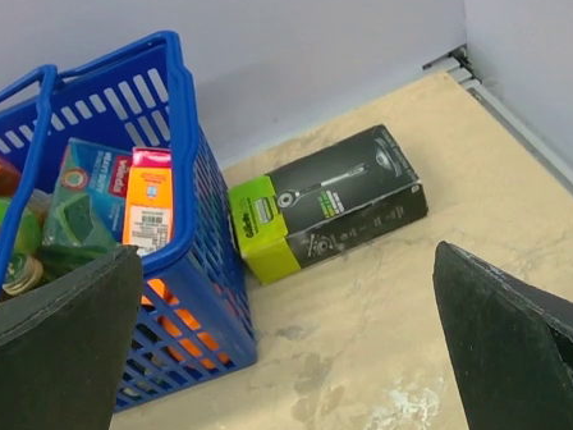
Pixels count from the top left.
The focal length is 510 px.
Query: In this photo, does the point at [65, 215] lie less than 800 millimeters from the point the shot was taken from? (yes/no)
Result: Yes.
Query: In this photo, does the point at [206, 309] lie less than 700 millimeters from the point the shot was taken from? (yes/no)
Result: Yes.
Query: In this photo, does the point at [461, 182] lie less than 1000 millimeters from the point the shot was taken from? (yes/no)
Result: Yes.
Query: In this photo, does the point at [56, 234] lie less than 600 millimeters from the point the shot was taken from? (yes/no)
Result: Yes.
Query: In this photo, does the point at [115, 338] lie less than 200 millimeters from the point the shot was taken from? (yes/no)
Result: Yes.
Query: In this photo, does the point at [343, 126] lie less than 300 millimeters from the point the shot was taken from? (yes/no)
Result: No.
